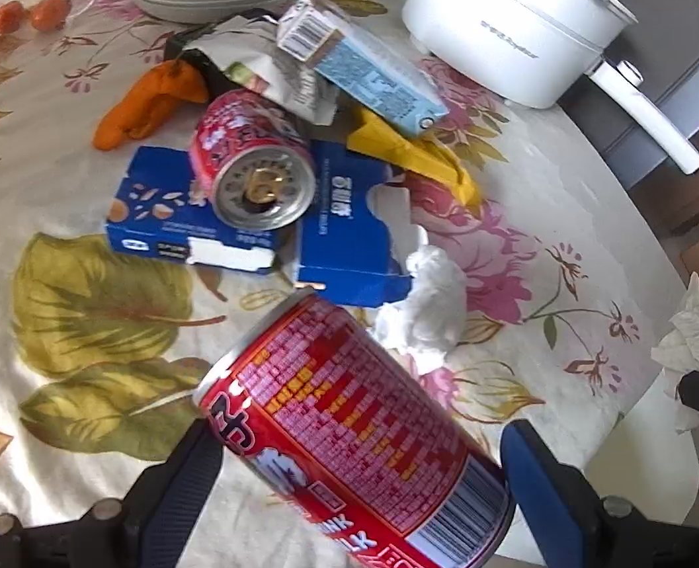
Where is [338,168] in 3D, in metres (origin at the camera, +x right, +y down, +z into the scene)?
(-0.007, -0.067, 0.229)

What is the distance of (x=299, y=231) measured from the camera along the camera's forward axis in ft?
0.675

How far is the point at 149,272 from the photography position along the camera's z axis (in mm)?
192

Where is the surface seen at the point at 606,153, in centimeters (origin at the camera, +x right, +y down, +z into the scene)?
(39.9, -21.4, 52.5)

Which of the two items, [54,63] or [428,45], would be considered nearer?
[54,63]

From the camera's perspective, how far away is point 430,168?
25.0 cm

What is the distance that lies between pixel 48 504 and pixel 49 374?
62 millimetres

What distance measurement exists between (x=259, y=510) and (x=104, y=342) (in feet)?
0.351

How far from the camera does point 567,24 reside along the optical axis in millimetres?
282

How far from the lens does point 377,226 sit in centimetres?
21.8

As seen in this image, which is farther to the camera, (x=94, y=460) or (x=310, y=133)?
(x=310, y=133)

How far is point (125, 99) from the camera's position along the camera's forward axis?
21.0 centimetres

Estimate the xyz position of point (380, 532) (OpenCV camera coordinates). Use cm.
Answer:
(0.8, 6.5, 9.2)

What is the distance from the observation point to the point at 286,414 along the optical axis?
0.315 feet

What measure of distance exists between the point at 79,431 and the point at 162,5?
1.093 ft

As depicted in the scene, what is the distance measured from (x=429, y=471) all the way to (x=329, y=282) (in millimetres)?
124

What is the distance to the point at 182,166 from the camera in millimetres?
201

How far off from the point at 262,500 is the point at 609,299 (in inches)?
12.05

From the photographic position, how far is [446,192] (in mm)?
283

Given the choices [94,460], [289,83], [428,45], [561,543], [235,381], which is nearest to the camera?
[561,543]

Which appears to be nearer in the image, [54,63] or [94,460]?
[94,460]

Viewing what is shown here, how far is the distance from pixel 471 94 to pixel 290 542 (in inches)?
16.21

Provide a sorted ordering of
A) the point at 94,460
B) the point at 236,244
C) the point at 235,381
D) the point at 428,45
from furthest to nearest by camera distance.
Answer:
the point at 428,45 > the point at 236,244 > the point at 94,460 > the point at 235,381
